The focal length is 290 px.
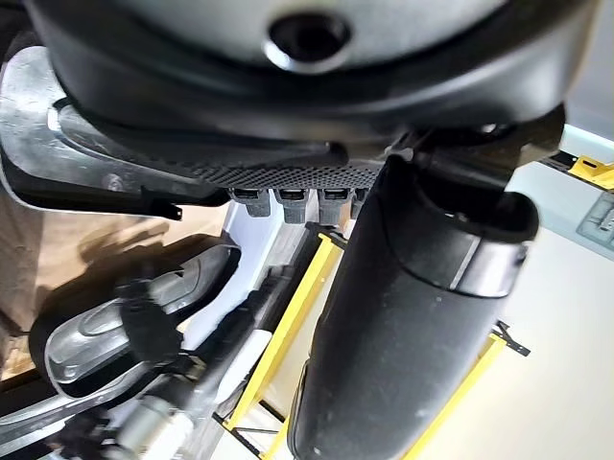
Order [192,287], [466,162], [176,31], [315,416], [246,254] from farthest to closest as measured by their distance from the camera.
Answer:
[246,254], [192,287], [315,416], [466,162], [176,31]

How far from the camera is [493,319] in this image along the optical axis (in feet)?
0.27

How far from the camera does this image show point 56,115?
0.682 ft

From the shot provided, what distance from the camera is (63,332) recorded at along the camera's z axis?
0.28 m

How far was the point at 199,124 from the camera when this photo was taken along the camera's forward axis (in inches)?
2.36

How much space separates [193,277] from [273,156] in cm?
41.2

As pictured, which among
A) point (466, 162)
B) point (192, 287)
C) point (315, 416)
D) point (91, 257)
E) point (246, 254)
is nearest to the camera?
point (466, 162)

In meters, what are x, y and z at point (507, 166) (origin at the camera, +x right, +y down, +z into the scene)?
(0.044, -0.018, 0.068)

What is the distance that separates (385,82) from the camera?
4.8 cm

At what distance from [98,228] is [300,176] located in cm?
29.4

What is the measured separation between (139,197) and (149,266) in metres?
0.10

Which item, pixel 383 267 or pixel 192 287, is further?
pixel 192 287

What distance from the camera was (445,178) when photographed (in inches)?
2.80

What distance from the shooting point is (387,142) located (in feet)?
0.21

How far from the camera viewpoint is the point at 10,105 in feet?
0.61

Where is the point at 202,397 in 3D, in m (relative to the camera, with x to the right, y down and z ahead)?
(-0.123, 0.163, 0.305)

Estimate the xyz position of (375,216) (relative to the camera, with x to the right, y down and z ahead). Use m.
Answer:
(0.016, -0.007, 0.081)

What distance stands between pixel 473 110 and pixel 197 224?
0.42 meters

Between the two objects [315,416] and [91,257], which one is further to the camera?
[91,257]

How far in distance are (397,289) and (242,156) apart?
5.3cm

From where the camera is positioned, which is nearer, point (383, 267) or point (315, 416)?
point (383, 267)

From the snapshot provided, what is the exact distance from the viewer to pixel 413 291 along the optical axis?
78 millimetres

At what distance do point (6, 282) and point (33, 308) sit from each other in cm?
3.6
